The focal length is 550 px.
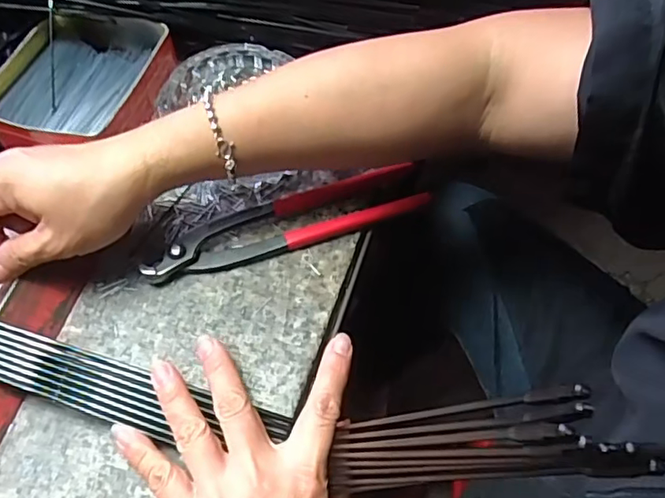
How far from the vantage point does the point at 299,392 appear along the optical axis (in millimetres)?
325

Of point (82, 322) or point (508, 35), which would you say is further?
point (82, 322)

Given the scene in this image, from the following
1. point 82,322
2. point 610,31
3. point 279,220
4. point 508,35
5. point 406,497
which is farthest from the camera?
point 406,497

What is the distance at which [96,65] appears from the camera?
1.411ft

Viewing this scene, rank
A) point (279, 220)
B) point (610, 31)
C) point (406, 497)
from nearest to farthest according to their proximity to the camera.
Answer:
point (610, 31)
point (279, 220)
point (406, 497)

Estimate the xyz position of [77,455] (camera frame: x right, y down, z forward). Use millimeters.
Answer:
(-141, 114, 306)

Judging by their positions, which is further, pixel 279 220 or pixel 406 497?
pixel 406 497

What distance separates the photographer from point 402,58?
0.299 meters

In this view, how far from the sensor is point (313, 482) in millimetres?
270

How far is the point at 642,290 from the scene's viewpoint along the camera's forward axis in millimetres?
580

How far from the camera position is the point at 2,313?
0.321 meters

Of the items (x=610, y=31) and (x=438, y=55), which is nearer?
(x=610, y=31)

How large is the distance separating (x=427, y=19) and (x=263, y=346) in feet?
0.924

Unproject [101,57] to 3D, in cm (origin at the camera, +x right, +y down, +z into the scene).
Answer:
(-18.3, -15.2, 43.6)

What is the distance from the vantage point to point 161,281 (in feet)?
1.163

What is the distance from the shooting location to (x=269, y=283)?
362 millimetres

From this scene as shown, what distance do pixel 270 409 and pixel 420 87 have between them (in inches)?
7.85

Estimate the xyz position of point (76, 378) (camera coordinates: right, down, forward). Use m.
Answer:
(-0.144, 0.073, 0.310)

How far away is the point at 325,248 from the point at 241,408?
128 millimetres

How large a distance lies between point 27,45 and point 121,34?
0.073 metres

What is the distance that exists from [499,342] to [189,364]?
1.032ft

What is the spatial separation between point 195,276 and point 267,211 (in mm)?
64

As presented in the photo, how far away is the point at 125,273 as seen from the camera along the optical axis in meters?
0.360
